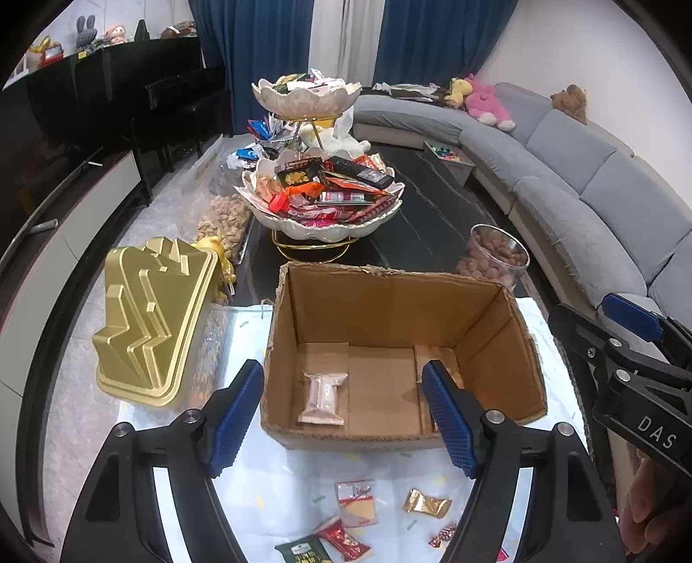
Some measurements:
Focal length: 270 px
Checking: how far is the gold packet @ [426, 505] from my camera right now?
About 225 mm.
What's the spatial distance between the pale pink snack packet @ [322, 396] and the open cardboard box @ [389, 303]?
About 125 mm.
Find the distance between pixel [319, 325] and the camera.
About 314 mm.
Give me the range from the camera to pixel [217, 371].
About 311 mm.
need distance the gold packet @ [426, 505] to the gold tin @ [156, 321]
About 352 mm.
